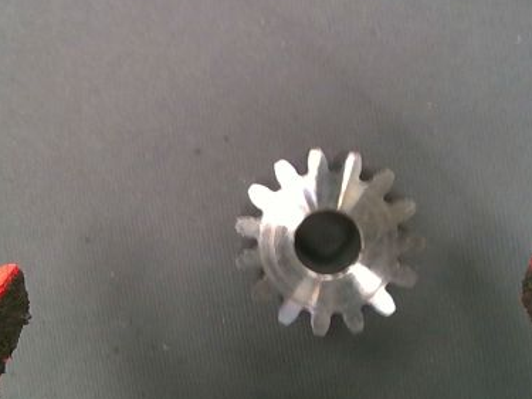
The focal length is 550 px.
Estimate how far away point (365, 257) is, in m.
0.121
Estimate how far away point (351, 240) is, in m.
0.123
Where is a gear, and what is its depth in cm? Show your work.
Pixel: (331, 239)
Endpoints: (326, 157), (332, 313)
Size in pixels = √((332 - 326)² + (313 - 157)²) = 156 px
Actual size ≈ 3.5 cm
Depth = focal length · actual size / size in pixels = 550 · 3.5 / 156 = 12.3 cm
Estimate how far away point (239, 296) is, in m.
0.142
